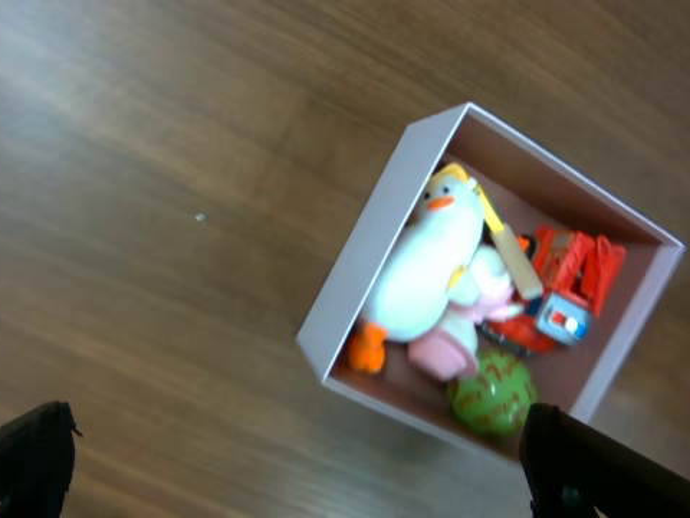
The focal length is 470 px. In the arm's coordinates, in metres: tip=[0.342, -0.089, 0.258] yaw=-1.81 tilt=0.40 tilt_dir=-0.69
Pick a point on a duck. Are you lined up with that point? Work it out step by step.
Duck: at (426, 264)
Going straight down, the gripper lands at: (236, 269)
Error right in the image ≈ 0.124 m
Error up in the image ≈ 0.011 m
Image right, in the arm's axes = (cos(yaw), sin(yaw)) = (cos(-1.81), sin(-1.81)) = (-0.237, -0.972)
Image up, in the arm's axes = (-sin(yaw), cos(yaw)) = (0.972, -0.237)
Move = error right × image right + error up × image up = 0.124 × (-0.237, -0.972) + 0.011 × (0.972, -0.237) = (-0.019, -0.123) m
New position = tip + move = (0.342, -0.089) + (-0.019, -0.123) = (0.323, -0.212) m
Length of the move = √((-0.019)² + (-0.123)²) = 0.124 m
Lined up (within 0.02 m)? 0.124 ≥ 0.02, so no
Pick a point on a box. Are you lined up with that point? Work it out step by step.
Box: at (541, 193)
Going straight down, the gripper lands at: (236, 269)
Error right in the image ≈ 0.234 m
Error up in the image ≈ 0.062 m
Image right, in the arm's axes = (cos(yaw), sin(yaw)) = (cos(-1.81), sin(-1.81)) = (-0.237, -0.972)
Image up, in the arm's axes = (-sin(yaw), cos(yaw)) = (0.972, -0.237)
Move = error right × image right + error up × image up = 0.234 × (-0.237, -0.972) + 0.062 × (0.972, -0.237) = (0.005, -0.242) m
New position = tip + move = (0.342, -0.089) + (0.005, -0.242) = (0.347, -0.331) m
Length of the move = √(0.005² + (-0.242)²) = 0.242 m
Lined up (within 0.02 m)? 0.242 ≥ 0.02, so no
